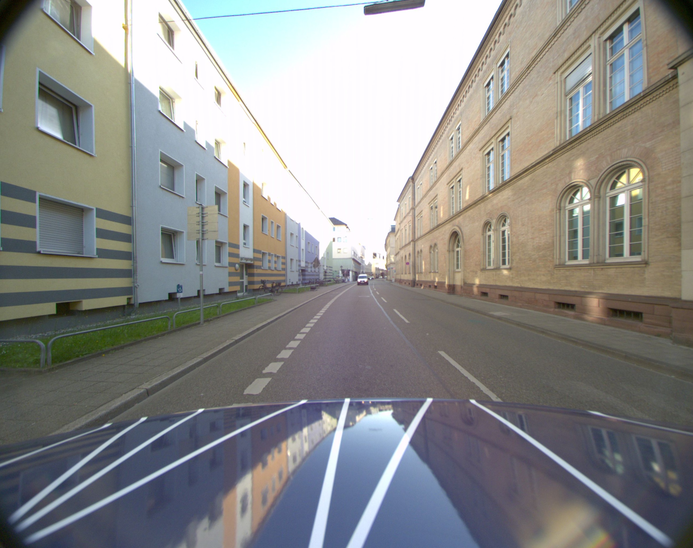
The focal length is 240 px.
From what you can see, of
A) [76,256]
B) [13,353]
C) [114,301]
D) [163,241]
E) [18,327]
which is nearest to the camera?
[13,353]

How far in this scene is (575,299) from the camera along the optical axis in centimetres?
783

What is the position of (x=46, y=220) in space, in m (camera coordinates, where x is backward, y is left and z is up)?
(-5.84, 7.24, 1.34)

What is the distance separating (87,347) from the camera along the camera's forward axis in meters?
4.75

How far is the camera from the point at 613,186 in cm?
703

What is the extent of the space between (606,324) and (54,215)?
14.8 meters

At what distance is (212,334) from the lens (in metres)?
6.65

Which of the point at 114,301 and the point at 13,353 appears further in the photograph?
the point at 114,301

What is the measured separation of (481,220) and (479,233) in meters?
0.74

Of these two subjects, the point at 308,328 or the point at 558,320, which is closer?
the point at 308,328

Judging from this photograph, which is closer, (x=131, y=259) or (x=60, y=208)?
(x=60, y=208)

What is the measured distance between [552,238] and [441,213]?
1300 cm

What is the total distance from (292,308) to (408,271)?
24.9 m

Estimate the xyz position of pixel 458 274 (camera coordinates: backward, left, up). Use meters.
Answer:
(-18.68, -8.46, 0.18)

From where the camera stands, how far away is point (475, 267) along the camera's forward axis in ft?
48.9

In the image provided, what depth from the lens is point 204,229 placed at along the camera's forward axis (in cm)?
699

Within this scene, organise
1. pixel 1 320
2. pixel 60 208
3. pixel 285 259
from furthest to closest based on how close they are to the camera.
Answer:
1. pixel 285 259
2. pixel 60 208
3. pixel 1 320

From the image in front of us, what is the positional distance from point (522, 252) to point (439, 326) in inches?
234

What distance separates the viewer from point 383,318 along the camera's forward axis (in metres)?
9.10

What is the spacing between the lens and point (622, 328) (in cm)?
642

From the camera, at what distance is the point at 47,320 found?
562cm

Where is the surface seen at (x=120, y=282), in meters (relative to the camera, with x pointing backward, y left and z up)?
(-7.44, 6.95, -0.19)

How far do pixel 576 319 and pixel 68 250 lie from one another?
14760 millimetres
